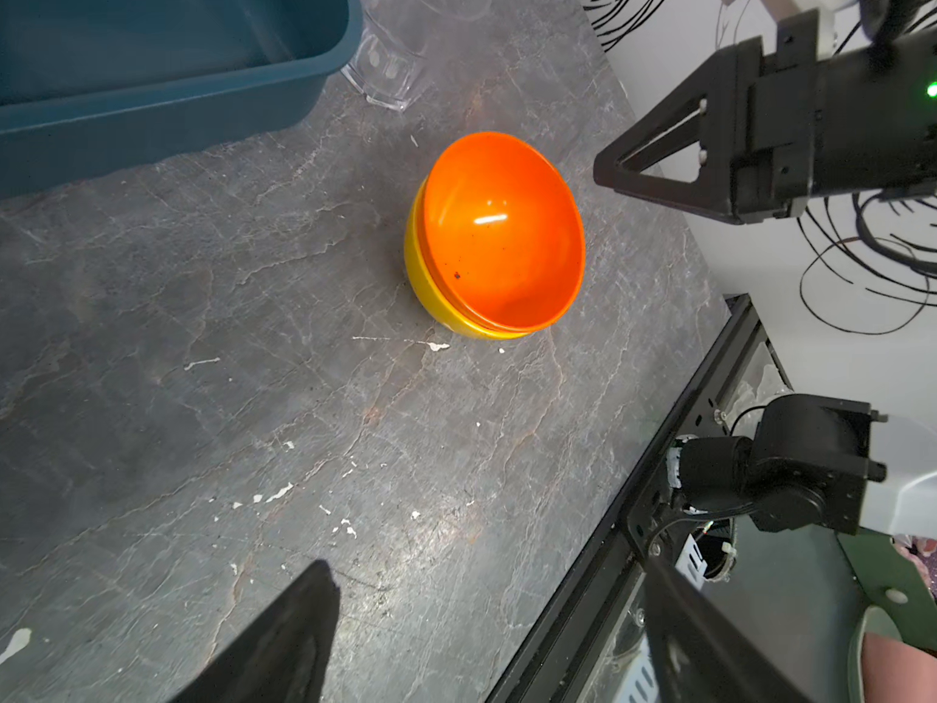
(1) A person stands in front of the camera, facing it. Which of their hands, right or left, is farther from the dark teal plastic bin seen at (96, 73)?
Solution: left
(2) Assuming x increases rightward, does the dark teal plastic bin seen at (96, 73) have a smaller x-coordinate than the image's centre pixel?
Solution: yes
